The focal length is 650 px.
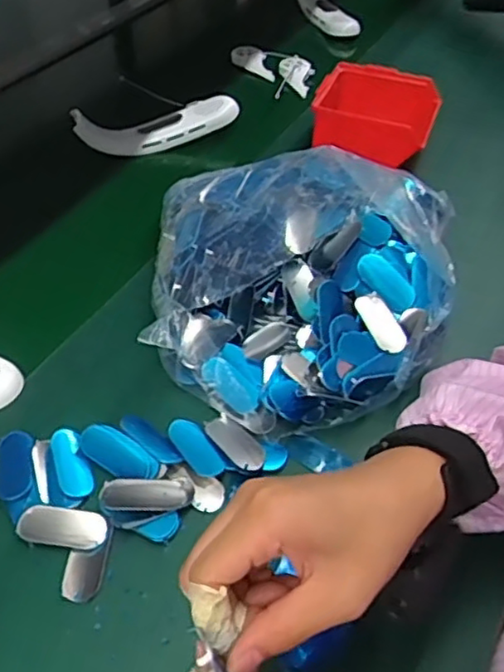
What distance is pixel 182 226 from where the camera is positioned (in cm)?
55.8

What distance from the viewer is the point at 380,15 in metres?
1.045

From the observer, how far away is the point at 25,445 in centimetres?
47.8

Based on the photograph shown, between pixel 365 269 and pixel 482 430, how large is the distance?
221mm

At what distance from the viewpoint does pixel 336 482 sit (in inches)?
11.68

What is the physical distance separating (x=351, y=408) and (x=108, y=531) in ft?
0.645

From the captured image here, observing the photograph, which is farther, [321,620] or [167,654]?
[167,654]

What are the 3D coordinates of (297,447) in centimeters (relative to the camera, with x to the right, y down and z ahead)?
(3.4, 8.4, 48.8)

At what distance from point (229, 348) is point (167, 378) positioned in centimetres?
5.8

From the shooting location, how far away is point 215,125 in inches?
30.67

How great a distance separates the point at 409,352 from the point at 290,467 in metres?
0.128

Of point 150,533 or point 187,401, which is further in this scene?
point 187,401

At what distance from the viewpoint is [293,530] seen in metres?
0.271

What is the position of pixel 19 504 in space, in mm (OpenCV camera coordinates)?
(-160, 116, 444)

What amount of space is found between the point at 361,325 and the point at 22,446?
0.277 m

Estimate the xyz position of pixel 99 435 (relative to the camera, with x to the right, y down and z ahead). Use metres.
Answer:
(-0.112, 0.073, 0.474)

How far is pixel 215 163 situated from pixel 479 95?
0.442 metres

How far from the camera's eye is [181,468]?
466mm

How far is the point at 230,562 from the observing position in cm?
26.8

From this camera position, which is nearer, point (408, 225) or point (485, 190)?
point (408, 225)

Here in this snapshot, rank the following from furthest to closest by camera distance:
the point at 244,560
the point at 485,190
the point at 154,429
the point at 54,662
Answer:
the point at 485,190
the point at 154,429
the point at 54,662
the point at 244,560

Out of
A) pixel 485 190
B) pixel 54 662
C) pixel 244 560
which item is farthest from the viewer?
pixel 485 190

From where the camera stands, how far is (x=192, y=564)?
0.929 ft
